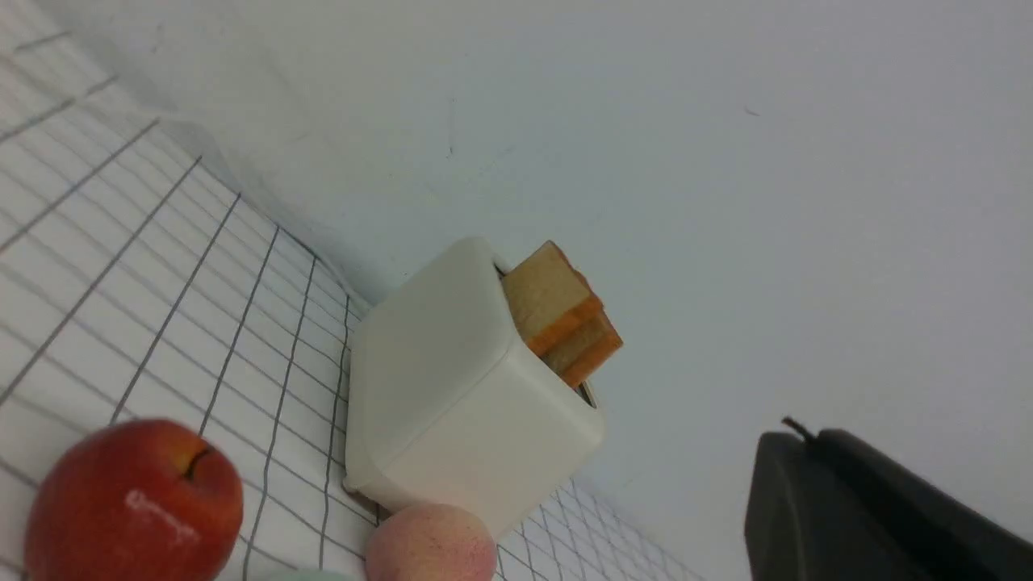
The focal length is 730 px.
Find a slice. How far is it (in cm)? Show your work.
Pixel: (575, 357)
Edge pixels: (571, 334), (597, 367)
Apparent span = √((597 - 571)² + (367 - 334)²) = 42 px
Real span ≈ 3.1 cm
Depth = focal length · real span / apparent span = 730 · 3.1 / 42 = 53.9 cm
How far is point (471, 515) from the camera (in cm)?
48.9
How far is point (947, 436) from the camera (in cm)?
101.7
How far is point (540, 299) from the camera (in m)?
0.56
